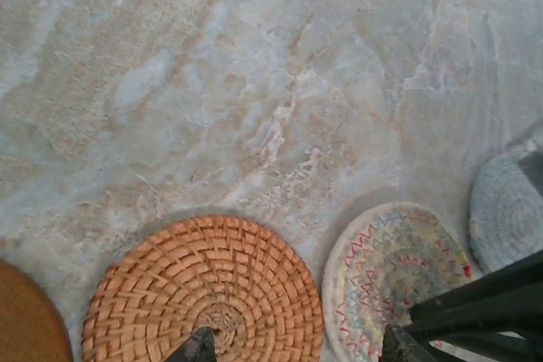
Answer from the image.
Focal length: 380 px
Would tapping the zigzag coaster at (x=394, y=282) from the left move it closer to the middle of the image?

no

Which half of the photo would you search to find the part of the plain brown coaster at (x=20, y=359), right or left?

left

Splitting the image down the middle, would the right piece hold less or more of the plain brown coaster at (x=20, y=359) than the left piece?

less

